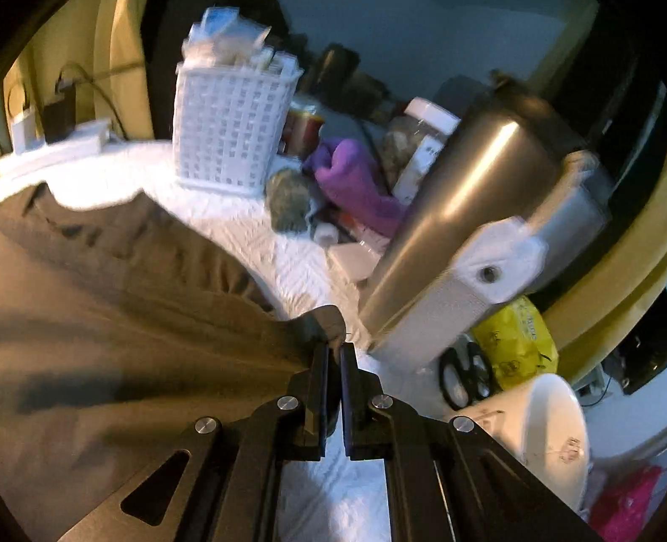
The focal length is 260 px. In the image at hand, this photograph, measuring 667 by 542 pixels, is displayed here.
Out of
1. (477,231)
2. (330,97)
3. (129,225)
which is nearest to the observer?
(477,231)

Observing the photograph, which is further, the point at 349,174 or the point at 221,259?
the point at 349,174

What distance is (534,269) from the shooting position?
7.5 cm

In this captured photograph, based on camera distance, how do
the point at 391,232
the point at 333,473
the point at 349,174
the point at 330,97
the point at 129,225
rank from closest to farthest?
the point at 333,473, the point at 129,225, the point at 349,174, the point at 391,232, the point at 330,97

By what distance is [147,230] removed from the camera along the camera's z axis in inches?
5.82

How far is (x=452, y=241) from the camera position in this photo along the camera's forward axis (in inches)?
3.78

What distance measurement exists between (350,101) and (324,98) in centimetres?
5.4

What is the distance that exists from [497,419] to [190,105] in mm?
281

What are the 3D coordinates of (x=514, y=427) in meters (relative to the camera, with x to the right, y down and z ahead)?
(0.075, 0.063, 0.073)

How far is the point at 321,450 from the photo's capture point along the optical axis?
0.059m

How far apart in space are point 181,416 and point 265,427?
0.228ft

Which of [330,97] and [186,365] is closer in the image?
[186,365]

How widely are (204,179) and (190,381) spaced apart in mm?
177

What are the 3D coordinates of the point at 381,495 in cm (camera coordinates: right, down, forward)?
(2.8, 12.5, 10.3)

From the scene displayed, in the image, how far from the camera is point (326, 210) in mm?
231

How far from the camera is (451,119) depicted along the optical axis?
0.630 ft

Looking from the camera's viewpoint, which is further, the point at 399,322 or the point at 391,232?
the point at 391,232

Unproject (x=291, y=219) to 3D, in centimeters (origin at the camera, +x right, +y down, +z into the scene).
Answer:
(-3.3, -4.1, 20.0)

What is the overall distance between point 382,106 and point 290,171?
31.3 cm

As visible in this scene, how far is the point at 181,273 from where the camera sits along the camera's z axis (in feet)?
0.472

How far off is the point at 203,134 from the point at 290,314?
6.42 inches

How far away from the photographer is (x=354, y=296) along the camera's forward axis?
0.189 m

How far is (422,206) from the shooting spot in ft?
0.387
